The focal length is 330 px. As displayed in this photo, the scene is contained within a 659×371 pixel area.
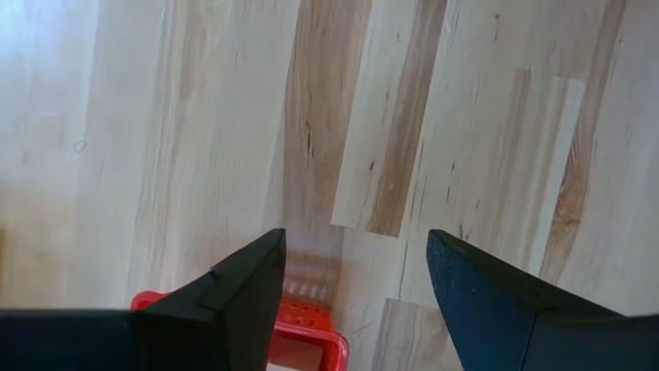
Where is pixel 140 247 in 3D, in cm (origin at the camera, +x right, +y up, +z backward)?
(-13.3, -4.1, -23.0)

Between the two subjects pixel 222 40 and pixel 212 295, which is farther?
pixel 222 40

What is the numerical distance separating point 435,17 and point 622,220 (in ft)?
0.544

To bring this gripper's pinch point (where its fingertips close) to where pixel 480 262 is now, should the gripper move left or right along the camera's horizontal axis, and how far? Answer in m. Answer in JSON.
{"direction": "right", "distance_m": 0.026}

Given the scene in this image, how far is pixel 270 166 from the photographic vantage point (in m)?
0.217

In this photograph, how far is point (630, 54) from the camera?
0.191m

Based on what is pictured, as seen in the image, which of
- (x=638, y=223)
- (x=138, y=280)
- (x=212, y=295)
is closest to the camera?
(x=212, y=295)

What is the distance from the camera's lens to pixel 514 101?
7.84 inches

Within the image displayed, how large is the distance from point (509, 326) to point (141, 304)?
17.2 cm

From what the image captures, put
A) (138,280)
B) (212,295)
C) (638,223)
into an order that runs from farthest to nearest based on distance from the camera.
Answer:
1. (138,280)
2. (638,223)
3. (212,295)

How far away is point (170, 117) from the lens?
0.222 m

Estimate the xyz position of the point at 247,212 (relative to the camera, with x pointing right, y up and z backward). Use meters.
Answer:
(-0.056, -0.016, -0.221)

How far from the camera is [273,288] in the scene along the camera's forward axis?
89 millimetres

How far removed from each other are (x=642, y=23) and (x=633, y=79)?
0.031 meters

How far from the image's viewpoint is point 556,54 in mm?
195

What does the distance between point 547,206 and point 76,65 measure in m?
0.321

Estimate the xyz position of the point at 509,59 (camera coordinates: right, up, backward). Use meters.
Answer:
(0.106, 0.077, -0.198)

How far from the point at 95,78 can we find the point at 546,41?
290 millimetres

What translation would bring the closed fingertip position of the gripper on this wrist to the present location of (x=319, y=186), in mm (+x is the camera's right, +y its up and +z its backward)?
(-18, 21, -105)

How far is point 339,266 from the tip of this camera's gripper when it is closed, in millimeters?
112

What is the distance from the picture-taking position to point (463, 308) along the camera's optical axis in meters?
0.085

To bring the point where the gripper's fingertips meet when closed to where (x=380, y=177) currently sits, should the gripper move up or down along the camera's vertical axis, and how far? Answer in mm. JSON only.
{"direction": "up", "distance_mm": 26}

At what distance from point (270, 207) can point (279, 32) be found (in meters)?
0.112

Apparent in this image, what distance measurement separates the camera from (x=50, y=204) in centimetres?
23.4

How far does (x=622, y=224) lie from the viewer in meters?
0.197

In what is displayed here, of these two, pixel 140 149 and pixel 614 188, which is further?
pixel 140 149

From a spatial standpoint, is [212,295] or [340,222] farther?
[340,222]
